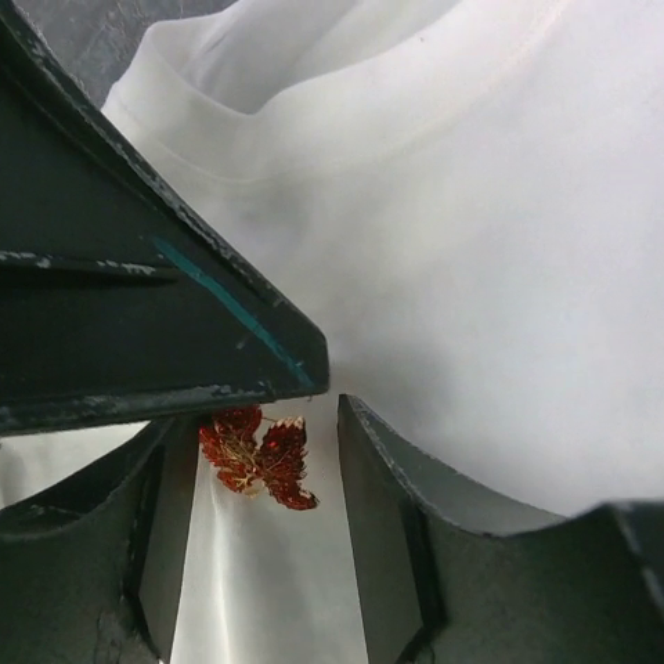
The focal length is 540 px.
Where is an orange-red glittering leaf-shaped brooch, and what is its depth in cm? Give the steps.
Position in the image: (248, 464)
Endpoints: (218, 467), (306, 453)
Size in pixels = √((306 − 218)² + (467 − 453)²) = 89 px
True size ≈ 2.5 cm
Distance from the camera = focal length × true size / size in pixels = 540 × 2.5 / 89 = 15.2 cm
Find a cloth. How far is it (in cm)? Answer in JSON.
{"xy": [473, 183], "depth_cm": 15.0}
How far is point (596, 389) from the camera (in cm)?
12.6
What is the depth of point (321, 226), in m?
0.167
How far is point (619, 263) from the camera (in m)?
0.129
